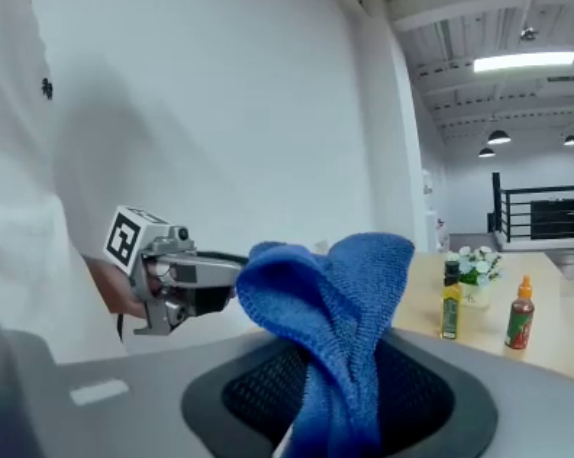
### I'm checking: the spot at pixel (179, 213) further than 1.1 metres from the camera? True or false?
false

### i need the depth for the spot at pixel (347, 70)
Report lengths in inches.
47 inches

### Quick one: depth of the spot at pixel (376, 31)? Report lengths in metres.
1.23 metres

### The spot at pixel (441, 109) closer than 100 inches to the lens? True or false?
false

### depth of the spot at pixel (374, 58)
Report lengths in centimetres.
128 centimetres

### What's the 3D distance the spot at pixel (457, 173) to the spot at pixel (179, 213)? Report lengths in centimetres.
667 centimetres

